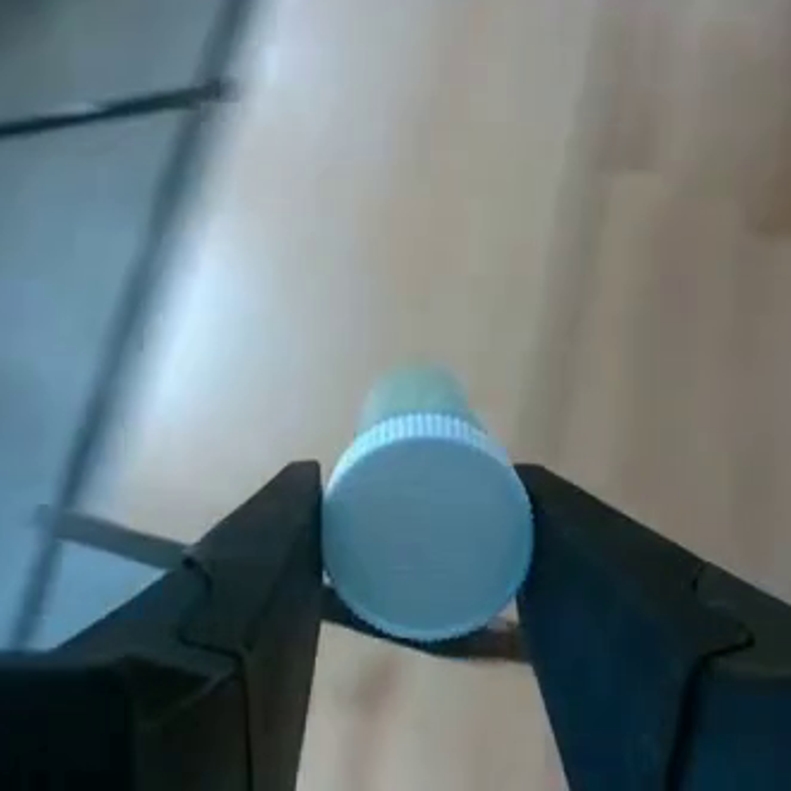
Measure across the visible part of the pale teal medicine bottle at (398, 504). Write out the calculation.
Actual span ≈ 2.4 cm
Opposite edges: (323, 504), (531, 504)
Apparent span = 531 − 323 = 208 px
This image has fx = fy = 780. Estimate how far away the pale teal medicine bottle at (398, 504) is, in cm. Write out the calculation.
Distance from the camera = focal length × actual span / apparent span = 780 × 2.4 / 208 = 9.0 cm
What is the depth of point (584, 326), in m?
0.42
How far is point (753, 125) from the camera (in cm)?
41.1
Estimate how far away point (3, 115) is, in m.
2.69
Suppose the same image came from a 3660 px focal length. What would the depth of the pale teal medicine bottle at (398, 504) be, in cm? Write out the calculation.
Distance from the camera = focal length × actual span / apparent span = 3660 × 2.4 / 208 = 42.2 cm
